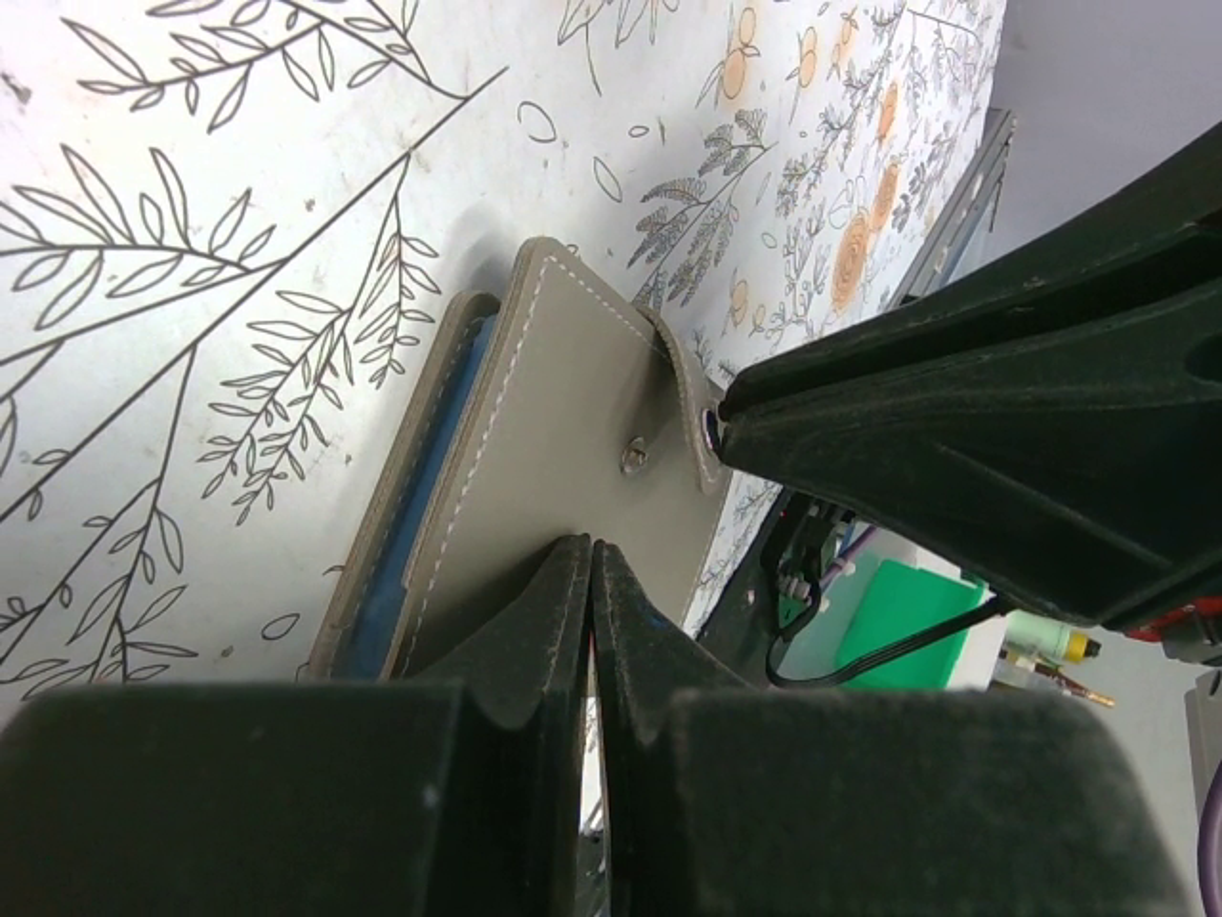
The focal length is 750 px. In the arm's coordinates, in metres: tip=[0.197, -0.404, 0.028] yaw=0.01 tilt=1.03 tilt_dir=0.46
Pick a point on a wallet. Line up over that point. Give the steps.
Wallet: pixel (558, 419)
Going straight down, the gripper lands at: (523, 530)
Error right in the image ≈ -0.006 m (as if seen from straight overhead; perspective puts the point's pixel right of the landing spot)
Error up in the image ≈ 0.031 m
Image right, in the arm's axes = (cos(yaw), sin(yaw)) = (cos(0.01), sin(0.01)) = (1.000, 0.010)
Image up, in the arm's axes = (-sin(yaw), cos(yaw)) = (-0.010, 1.000)
Move = error right × image right + error up × image up = -0.006 × (1.000, 0.010) + 0.031 × (-0.010, 1.000) = (-0.006, 0.031) m
Goal = tip + move = (0.197, -0.404) + (-0.006, 0.031) = (0.191, -0.373) m
Distance to move = √((-0.006)² + 0.031²) = 0.032 m
Lined up before moving (within 0.02 m)? 0.032 ≥ 0.02, so no
